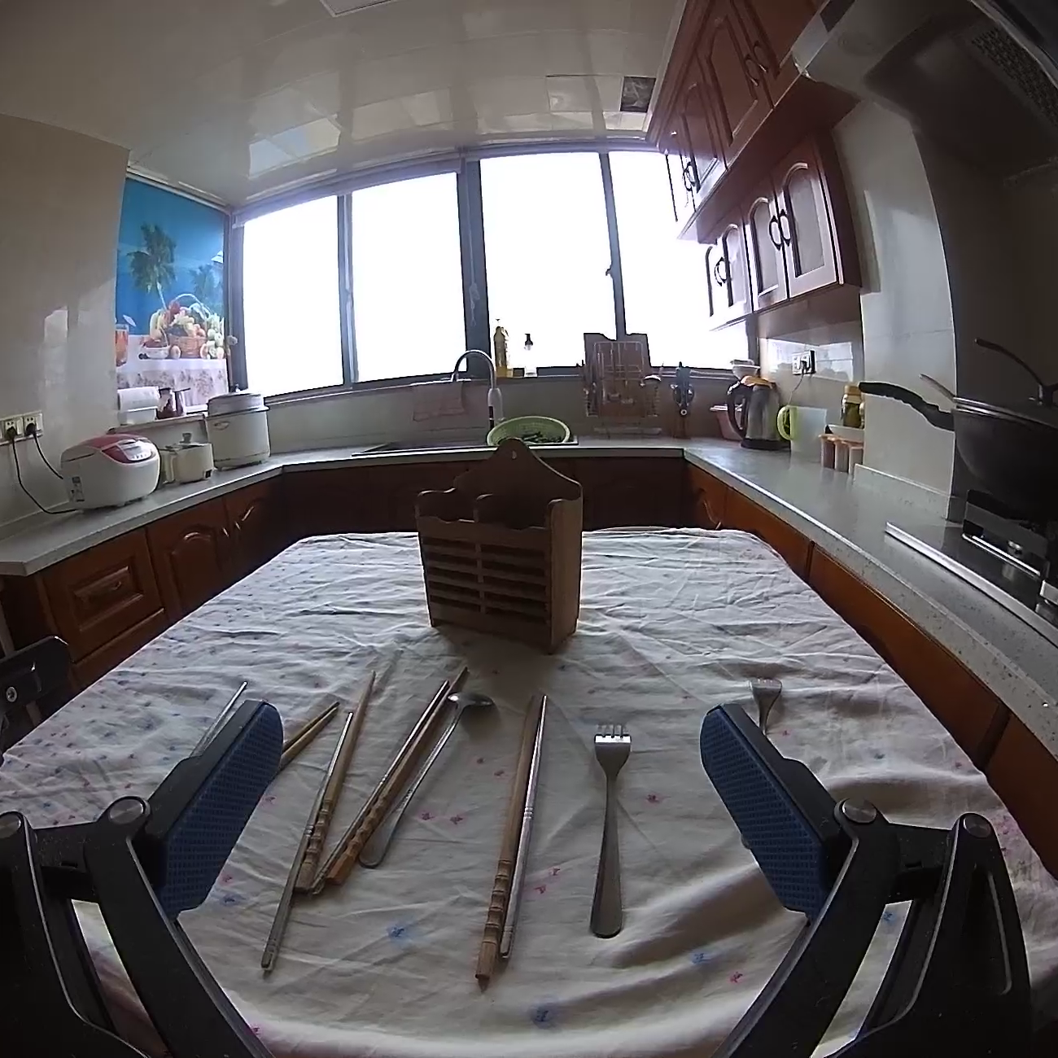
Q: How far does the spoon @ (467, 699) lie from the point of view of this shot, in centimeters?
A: Roughly 37.9 centimeters
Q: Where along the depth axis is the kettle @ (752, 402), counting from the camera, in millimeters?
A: Roughly 1471 millimeters
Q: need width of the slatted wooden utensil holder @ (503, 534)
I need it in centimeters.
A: Roughly 15.7 centimeters
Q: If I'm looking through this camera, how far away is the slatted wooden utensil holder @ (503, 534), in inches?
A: Roughly 17.4 inches
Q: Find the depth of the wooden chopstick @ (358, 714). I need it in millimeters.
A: Roughly 364 millimeters
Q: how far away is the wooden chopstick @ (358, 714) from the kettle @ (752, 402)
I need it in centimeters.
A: Roughly 161.9 centimeters
